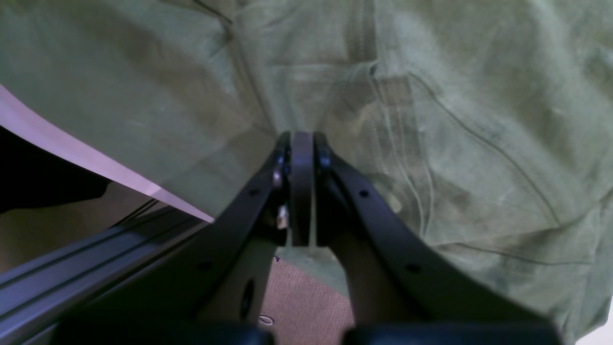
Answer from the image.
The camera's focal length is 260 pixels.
measured depth of the spot at pixel column 179, row 195 (cm) ... 20
distance the spot at pixel column 17, row 62 to the spot at pixel column 189, row 126 (cm) ... 19
the spot at pixel column 216, row 159 range from camera (cm) ... 18
the spot at pixel column 513, row 257 observed depth (cm) ... 15
the spot at pixel column 189, row 126 range from camera (cm) ... 19
